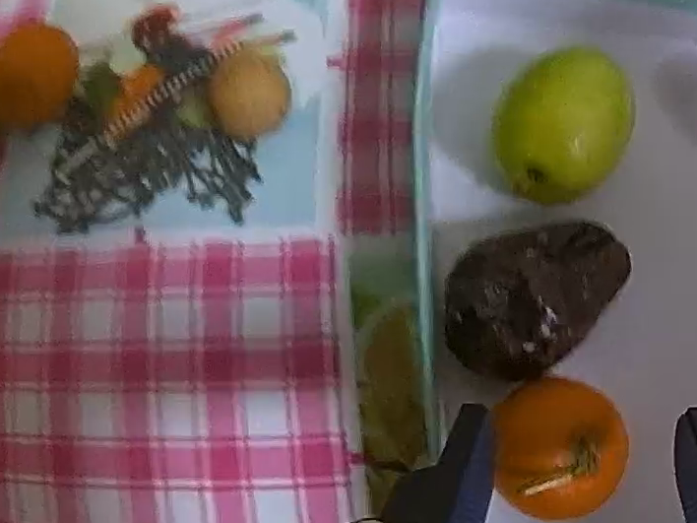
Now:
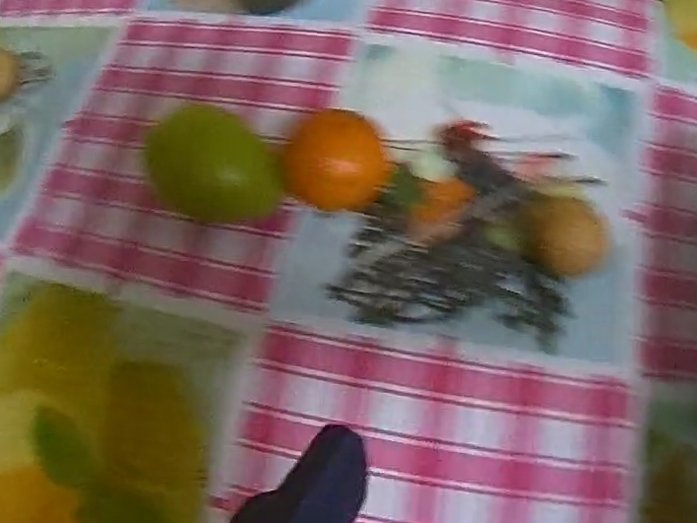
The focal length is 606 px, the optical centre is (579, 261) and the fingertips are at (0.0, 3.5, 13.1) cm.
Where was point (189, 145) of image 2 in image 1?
out of view
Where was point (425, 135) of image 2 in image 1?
[122, 31]
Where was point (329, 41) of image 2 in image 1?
out of view
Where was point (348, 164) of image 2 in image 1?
[33, 74]
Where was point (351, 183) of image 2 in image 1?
[39, 93]
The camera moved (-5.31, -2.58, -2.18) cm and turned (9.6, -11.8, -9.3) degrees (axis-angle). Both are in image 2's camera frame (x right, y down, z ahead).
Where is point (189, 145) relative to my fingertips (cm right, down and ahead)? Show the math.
Match in image 1: out of view, so can't triangulate
Estimated depth ≈ 16.0 cm
Right of the camera ≈ -12.3 cm
Down from the camera ≈ -3.7 cm
Offset = (right, down, depth) - fingertips = (-12.3, -3.7, 16.0) - (0.0, 3.5, 13.1) = (-12.3, -7.2, 2.9) cm
If I closed now, would that point be between the fingertips? no
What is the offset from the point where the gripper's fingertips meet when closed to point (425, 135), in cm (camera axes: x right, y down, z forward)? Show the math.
Match in image 1: (122, 31)
Lens distortion: too large to triangulate
Estimated depth ≈ 21.6 cm
Right of the camera ≈ -5.7 cm
Down from the camera ≈ -4.7 cm
Offset = (right, down, depth) - fingertips = (-5.7, -4.7, 21.6) - (0.0, 3.5, 13.1) = (-5.7, -8.2, 8.5) cm
If I closed now, would that point be between the fingertips? no
